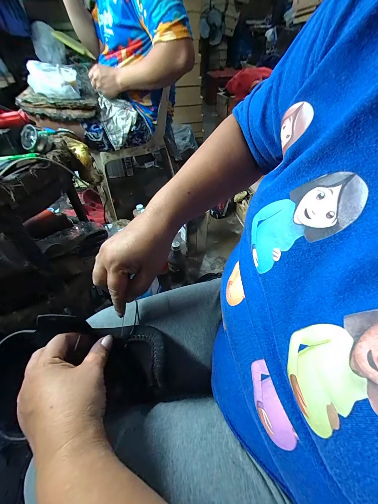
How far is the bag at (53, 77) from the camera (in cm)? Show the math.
Edges: (27, 77), (78, 85)
True size ~ 17.7 cm
Size in pixels = sqrt((78 - 27)**2 + (85 - 77)**2) = 52 px
Focal length ~ 220 px
Distance = focal length * true size / size in pixels = 220 * 17.7 / 52 = 74.9 cm
